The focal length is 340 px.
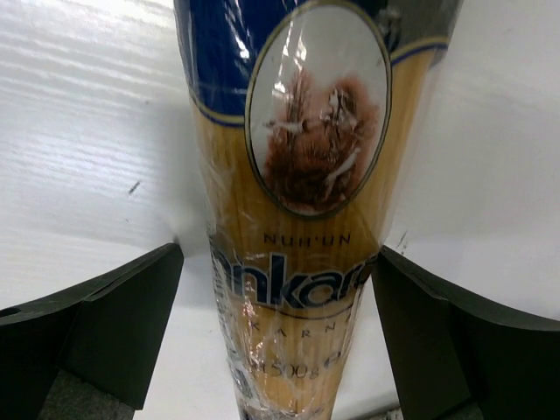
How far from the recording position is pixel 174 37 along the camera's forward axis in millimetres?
107

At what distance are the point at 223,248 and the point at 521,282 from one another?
156 mm

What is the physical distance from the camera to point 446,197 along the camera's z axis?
144 millimetres

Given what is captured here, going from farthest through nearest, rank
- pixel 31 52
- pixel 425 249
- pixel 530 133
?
1. pixel 425 249
2. pixel 530 133
3. pixel 31 52

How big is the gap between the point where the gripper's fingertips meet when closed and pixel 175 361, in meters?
0.097

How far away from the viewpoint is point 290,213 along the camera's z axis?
0.301 feet

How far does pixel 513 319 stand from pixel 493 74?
8.9 cm

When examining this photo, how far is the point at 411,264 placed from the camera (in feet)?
0.377

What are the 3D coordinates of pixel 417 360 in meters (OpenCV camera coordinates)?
(0.036, 0.043, 0.095)

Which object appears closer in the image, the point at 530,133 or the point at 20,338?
the point at 20,338

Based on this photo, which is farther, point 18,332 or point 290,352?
point 290,352

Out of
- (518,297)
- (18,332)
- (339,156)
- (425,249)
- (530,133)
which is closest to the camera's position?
(18,332)

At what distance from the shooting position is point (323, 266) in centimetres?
10.2

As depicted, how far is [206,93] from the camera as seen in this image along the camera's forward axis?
0.081 metres

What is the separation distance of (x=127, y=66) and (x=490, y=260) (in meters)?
0.174

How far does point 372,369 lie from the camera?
205 mm

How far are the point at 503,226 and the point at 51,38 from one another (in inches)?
7.38

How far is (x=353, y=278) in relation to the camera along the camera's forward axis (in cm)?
11.0

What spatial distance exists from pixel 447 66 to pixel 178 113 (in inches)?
3.69

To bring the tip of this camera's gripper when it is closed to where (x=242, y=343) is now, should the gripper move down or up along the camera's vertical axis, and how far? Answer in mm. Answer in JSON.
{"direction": "down", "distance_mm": 30}

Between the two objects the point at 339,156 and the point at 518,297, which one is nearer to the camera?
the point at 339,156

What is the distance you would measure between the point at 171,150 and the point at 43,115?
44 millimetres

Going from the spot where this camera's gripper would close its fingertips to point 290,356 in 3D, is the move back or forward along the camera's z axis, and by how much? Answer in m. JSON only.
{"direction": "back", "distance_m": 0.029}

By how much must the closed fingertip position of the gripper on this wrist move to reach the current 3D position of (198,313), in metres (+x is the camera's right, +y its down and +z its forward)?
(-0.039, 0.034, 0.022)

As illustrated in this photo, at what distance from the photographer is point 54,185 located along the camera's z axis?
0.429ft

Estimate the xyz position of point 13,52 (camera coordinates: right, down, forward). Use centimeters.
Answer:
(-8.6, -4.8, 10.6)

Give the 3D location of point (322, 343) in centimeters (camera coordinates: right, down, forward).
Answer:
(1.2, 4.7, 11.9)
